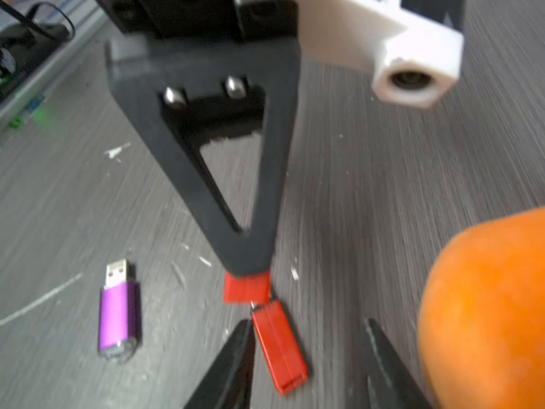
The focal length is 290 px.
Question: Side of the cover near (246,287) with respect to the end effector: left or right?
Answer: left

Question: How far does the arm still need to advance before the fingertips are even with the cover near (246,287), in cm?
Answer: approx. 1.4 cm

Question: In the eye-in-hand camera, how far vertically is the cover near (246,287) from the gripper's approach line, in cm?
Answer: 0.4 cm up

